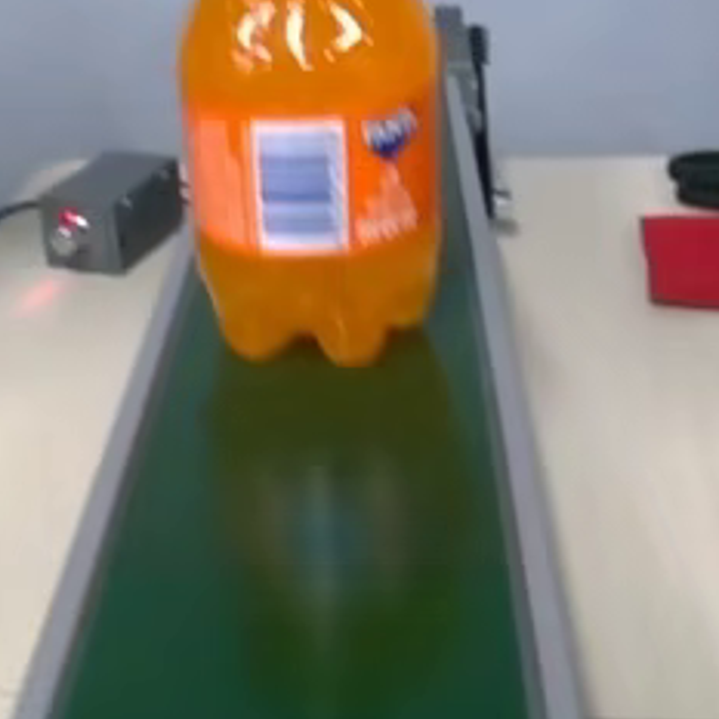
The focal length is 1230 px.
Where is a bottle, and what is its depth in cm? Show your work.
Location: (307, 47)
Edges: (184, 43), (430, 33)
Size in the image = √((430 - 184)² + (43 - 33)²) = 246 px
Actual size ≈ 6.0 cm
Distance = focal length · actual size / size in the image = 1230 · 6.0 / 246 = 30.0 cm
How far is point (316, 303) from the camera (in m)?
0.31
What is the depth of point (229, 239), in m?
0.31
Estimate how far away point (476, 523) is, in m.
0.25
